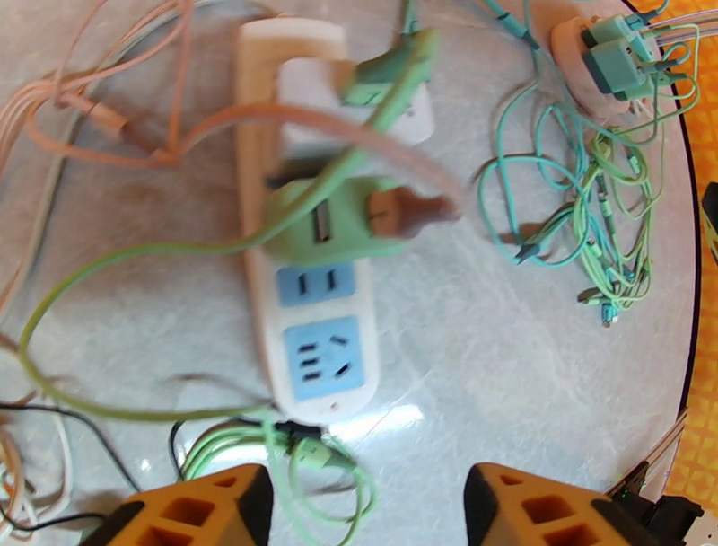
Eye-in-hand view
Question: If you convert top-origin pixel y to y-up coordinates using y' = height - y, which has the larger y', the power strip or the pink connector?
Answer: the pink connector

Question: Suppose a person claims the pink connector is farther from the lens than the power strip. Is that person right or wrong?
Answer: wrong

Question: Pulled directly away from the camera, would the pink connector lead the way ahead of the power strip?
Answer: no

